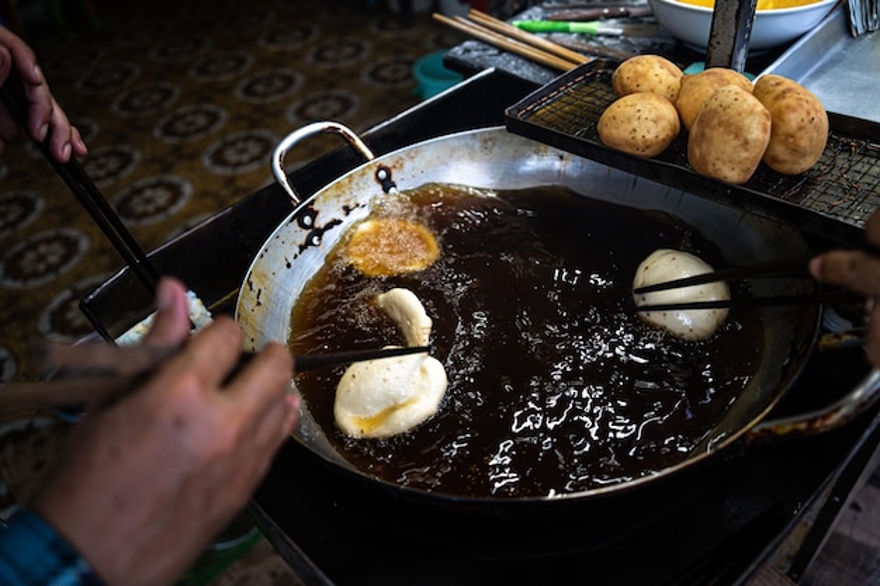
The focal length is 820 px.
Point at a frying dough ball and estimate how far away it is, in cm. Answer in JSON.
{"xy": [392, 378], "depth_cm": 79.3}
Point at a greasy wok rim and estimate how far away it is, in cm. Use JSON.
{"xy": [515, 499], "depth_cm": 66.0}
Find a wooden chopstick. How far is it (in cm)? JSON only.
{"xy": [759, 302], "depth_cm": 74.4}
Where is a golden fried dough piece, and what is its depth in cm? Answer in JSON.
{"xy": [792, 124], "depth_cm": 80.7}
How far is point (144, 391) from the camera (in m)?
0.504
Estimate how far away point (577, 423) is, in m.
0.785
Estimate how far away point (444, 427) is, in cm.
79.4
